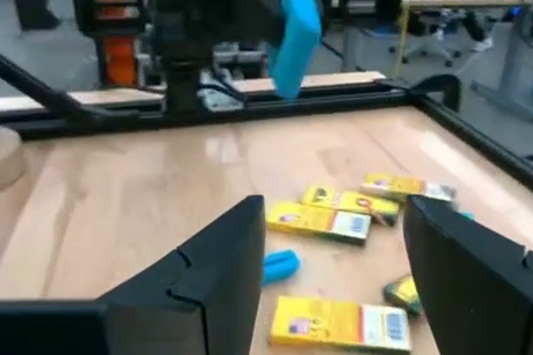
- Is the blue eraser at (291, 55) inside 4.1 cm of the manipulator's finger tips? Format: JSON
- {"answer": false}
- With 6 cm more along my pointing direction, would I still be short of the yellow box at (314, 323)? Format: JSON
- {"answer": true}
